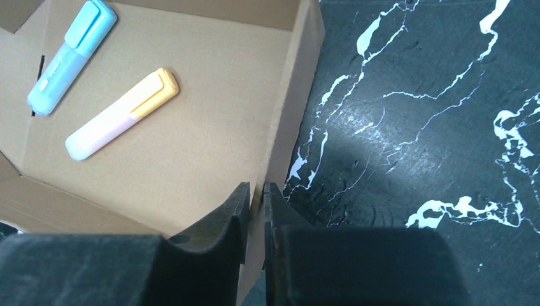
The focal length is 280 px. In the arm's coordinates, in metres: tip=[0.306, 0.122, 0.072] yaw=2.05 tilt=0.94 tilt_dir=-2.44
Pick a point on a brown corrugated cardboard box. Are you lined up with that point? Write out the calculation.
Brown corrugated cardboard box: at (213, 143)
Where the gripper would land, going straight down: (280, 182)
Gap right in the image: about -0.052 m
Gap up in the image: about 0.029 m
Image right, in the arm's axes = (cos(yaw), sin(yaw)) = (cos(2.05), sin(2.05)) = (-0.461, 0.887)
Image up, in the arm's axes = (-sin(yaw), cos(yaw)) = (-0.887, -0.461)
Move = gap right * image right + gap up * image up = -0.052 * (-0.461, 0.887) + 0.029 * (-0.887, -0.461) = (-0.002, -0.059) m
Target = tip + move = (0.306, 0.122) + (-0.002, -0.059) = (0.304, 0.063) m
Length of the move = sqrt((-0.002)^2 + (-0.059)^2) = 0.059 m
Lined up (within 0.02 m)? 0.059 >= 0.02, so no
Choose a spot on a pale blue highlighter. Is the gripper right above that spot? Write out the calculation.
Pale blue highlighter: at (94, 20)
Where the gripper would land, going straight down: (280, 182)
Gap right in the image: about -0.151 m
Gap up in the image: about 0.132 m
Image right, in the arm's axes = (cos(yaw), sin(yaw)) = (cos(2.05), sin(2.05)) = (-0.461, 0.887)
Image up, in the arm's axes = (-sin(yaw), cos(yaw)) = (-0.887, -0.461)
Move = gap right * image right + gap up * image up = -0.151 * (-0.461, 0.887) + 0.132 * (-0.887, -0.461) = (-0.047, -0.195) m
Target = tip + move = (0.306, 0.122) + (-0.047, -0.195) = (0.259, -0.073) m
Length of the move = sqrt((-0.047)^2 + (-0.195)^2) = 0.201 m
Lined up (within 0.02 m)? 0.201 >= 0.02, so no
